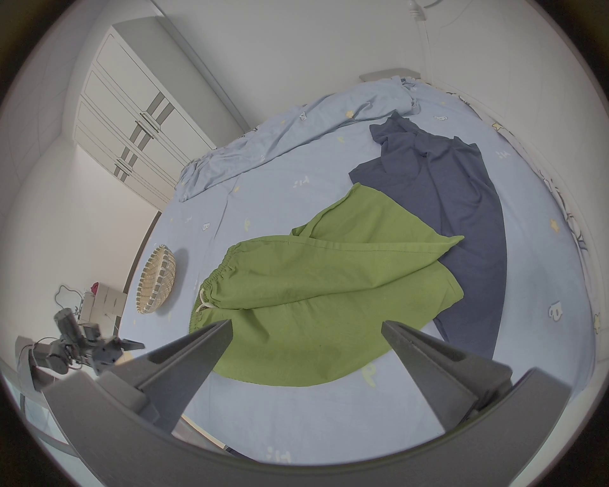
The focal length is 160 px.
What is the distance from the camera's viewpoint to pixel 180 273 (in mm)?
501

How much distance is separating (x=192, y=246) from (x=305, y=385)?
591mm

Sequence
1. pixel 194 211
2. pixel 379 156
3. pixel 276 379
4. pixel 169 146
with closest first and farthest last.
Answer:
pixel 276 379 < pixel 379 156 < pixel 194 211 < pixel 169 146

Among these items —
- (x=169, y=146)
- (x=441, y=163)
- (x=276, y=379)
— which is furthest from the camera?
(x=169, y=146)

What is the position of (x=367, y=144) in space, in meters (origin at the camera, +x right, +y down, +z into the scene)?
(0.189, -0.296, 0.430)

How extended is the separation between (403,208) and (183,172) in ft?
4.380

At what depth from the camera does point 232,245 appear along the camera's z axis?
447 mm

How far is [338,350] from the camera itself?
0.220 metres

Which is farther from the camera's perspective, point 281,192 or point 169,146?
point 169,146

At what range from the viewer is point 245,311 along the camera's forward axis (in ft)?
1.007

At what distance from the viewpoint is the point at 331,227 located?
320 mm

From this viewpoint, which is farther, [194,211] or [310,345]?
[194,211]

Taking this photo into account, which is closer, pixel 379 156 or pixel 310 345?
pixel 310 345

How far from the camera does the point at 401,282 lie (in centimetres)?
22.1

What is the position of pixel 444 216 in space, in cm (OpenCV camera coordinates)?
(25.6, -5.0, 24.2)

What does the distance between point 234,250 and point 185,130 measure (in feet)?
4.168

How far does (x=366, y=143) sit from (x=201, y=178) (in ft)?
2.803

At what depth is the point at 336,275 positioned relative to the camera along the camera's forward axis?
26.1 cm

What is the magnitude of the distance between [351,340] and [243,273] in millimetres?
242

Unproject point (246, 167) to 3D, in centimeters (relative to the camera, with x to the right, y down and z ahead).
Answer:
(-25.3, -33.2, 65.8)

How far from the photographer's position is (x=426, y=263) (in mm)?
204

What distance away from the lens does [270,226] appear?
420mm

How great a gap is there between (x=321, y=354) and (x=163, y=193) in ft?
7.458
